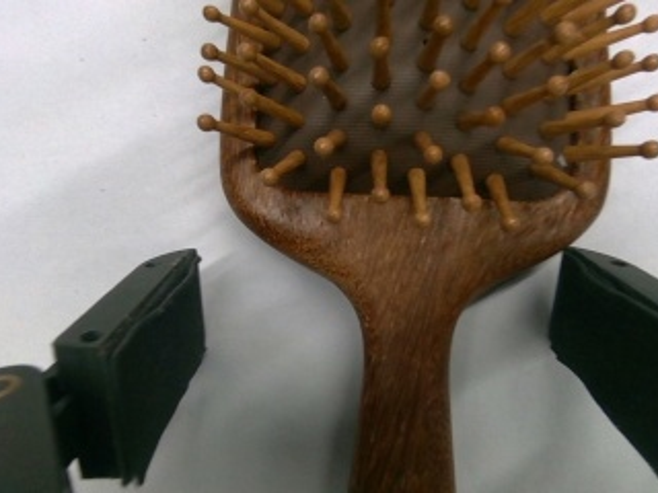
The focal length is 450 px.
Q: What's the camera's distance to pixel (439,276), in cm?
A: Roughly 8.0 cm
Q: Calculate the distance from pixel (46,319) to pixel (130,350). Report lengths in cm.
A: Roughly 6.0 cm
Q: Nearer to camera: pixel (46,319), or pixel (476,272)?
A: Pixel (476,272)
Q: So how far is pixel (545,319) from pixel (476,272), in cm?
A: Roughly 3.2 cm
